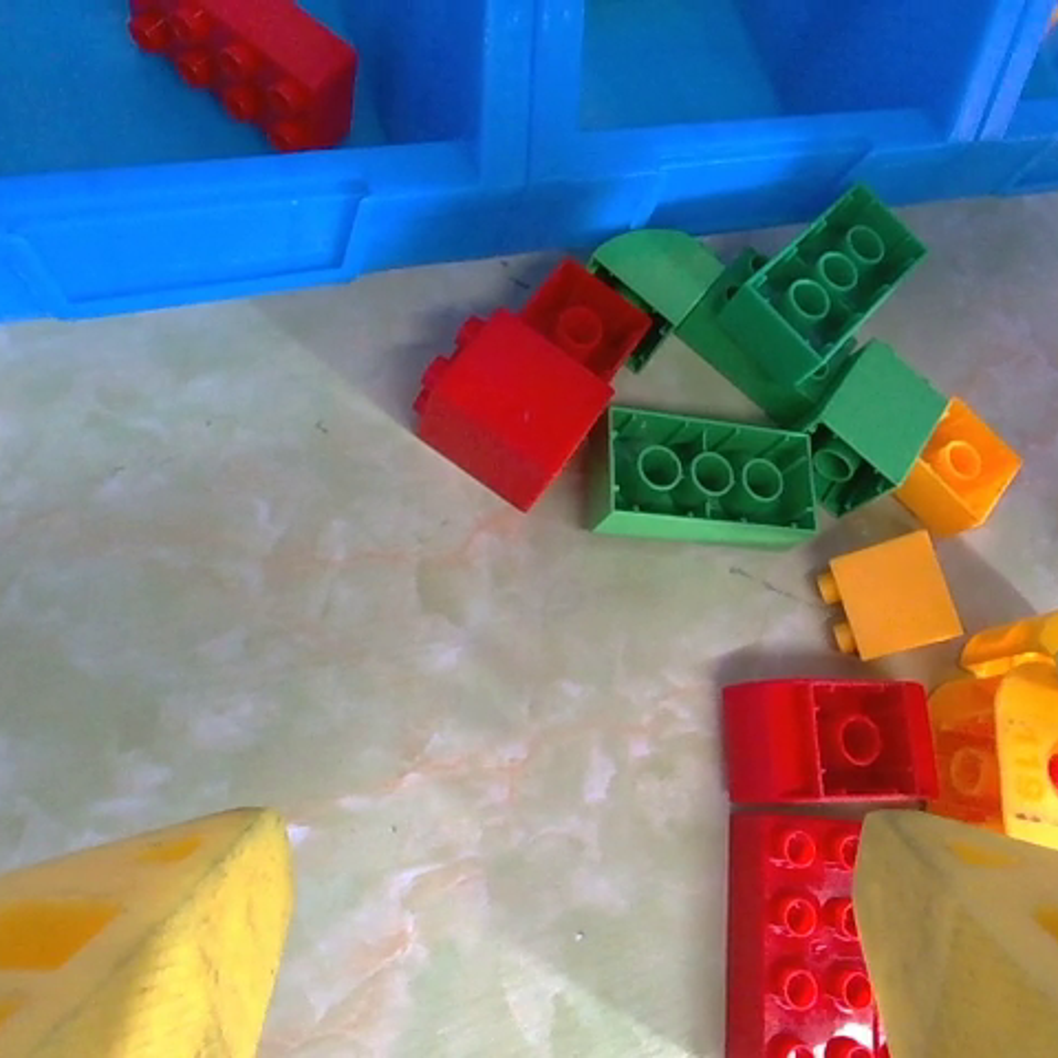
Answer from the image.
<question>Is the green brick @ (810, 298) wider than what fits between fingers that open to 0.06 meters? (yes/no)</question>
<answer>No.</answer>
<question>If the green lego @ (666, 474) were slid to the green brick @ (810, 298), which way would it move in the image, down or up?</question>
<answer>up</answer>
